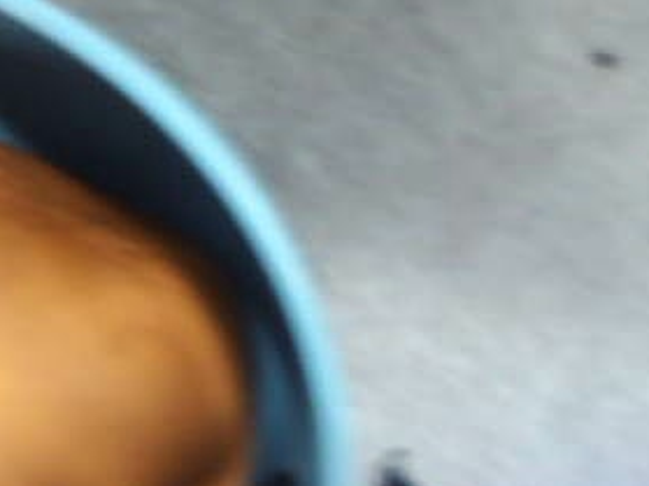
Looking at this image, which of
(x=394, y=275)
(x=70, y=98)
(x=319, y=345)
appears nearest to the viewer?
(x=319, y=345)

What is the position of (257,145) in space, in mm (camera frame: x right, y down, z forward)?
(-11, -16, 171)

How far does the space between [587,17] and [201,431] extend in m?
0.084

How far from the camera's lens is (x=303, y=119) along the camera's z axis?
16.9 cm

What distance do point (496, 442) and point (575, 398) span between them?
0.051 feet

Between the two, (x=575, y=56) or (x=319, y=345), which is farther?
(x=575, y=56)

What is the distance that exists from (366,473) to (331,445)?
6.0cm

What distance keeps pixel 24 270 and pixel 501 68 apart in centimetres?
7.8

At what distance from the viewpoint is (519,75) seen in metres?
0.162

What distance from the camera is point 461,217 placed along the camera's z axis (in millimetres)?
169

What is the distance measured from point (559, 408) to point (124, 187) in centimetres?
8.0

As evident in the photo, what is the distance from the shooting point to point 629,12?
157 mm

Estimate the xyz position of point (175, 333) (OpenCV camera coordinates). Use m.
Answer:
(-0.019, 0.012, 0.136)

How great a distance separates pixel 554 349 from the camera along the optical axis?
0.172 m

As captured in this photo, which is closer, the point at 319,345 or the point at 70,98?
the point at 319,345

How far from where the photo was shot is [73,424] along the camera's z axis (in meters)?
0.127

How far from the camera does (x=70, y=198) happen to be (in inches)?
5.55

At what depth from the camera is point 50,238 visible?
133 millimetres

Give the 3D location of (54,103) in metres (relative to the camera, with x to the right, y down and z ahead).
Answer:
(-0.039, -0.020, 0.152)

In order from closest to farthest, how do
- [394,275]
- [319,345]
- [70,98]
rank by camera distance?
[319,345]
[70,98]
[394,275]

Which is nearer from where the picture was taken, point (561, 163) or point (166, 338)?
point (166, 338)

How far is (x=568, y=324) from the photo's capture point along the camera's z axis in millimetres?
171

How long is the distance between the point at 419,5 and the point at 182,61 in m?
0.039
